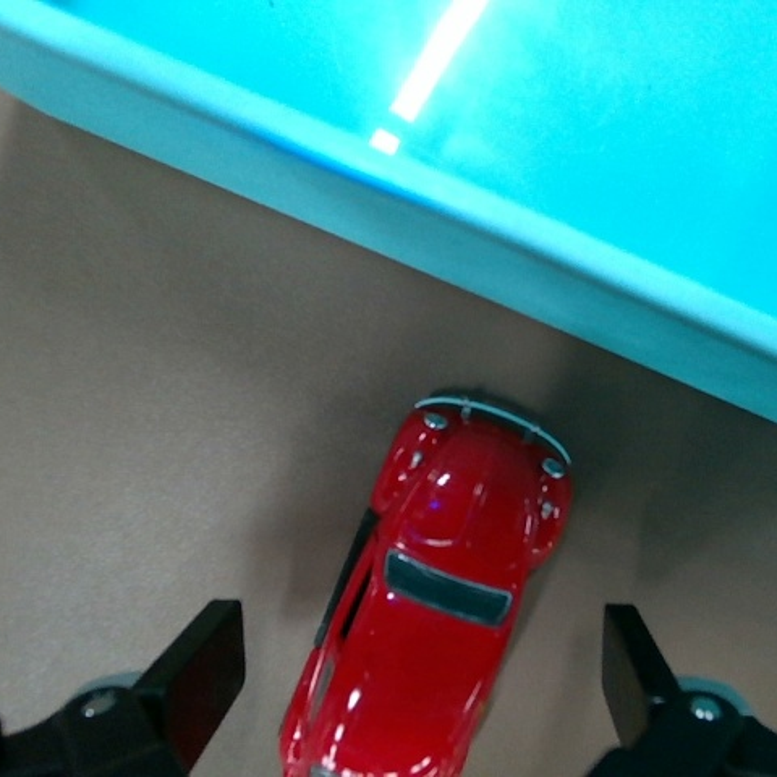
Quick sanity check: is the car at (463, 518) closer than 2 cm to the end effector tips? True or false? False.
